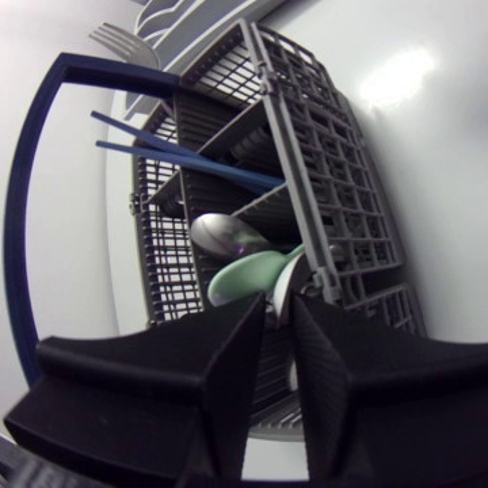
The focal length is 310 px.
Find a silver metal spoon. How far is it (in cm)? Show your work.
Position in the image: (229, 233)
Edge pixels: (218, 258), (242, 222)
Size in pixels = √((242 - 218)² + (258 - 222)²) = 43 px
Actual size ≈ 2.3 cm
Depth = focal length × actual size / size in pixels = 310 × 2.3 / 43 = 16.6 cm
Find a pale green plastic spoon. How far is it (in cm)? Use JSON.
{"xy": [243, 281], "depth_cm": 11.0}
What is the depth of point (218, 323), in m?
0.071
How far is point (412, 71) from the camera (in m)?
0.200
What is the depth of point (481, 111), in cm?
16.6
